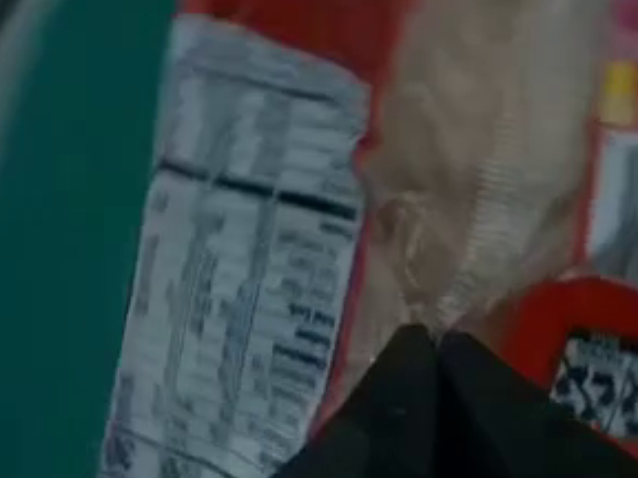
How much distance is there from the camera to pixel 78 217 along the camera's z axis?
0.264m

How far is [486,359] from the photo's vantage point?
91mm

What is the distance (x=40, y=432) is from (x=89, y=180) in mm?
90

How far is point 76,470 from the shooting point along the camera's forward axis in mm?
264

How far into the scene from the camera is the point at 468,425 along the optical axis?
3.02 inches

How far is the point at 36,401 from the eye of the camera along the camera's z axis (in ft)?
0.803

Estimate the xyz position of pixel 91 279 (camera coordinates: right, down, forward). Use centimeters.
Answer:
(-8.3, 1.5, 27.1)

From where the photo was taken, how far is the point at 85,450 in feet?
0.879

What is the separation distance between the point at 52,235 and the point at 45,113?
0.041m

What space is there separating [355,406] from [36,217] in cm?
19.2

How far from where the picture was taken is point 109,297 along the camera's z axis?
28.2 cm

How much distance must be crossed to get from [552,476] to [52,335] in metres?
0.220

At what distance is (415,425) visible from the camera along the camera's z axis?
72 mm

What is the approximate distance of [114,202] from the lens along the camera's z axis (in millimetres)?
283

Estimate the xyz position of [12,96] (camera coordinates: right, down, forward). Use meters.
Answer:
(-0.095, -0.044, 0.230)

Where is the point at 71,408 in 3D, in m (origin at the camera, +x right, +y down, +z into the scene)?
(-0.087, 0.060, 0.262)
